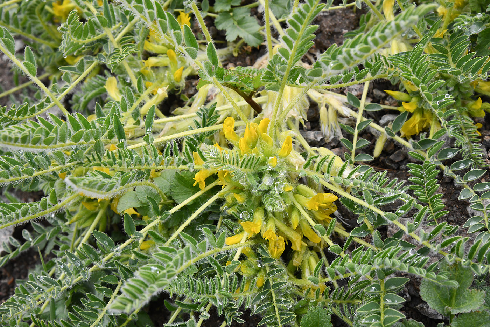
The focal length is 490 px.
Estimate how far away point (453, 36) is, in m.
0.34
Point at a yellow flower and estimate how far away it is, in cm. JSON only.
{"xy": [416, 123], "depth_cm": 35.6}
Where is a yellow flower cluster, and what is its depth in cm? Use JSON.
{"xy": [265, 218], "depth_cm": 32.8}
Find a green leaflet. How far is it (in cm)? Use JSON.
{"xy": [239, 26], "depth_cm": 43.0}
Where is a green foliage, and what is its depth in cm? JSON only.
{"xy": [453, 293], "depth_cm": 29.1}
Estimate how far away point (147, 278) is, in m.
0.24
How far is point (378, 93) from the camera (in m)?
0.40
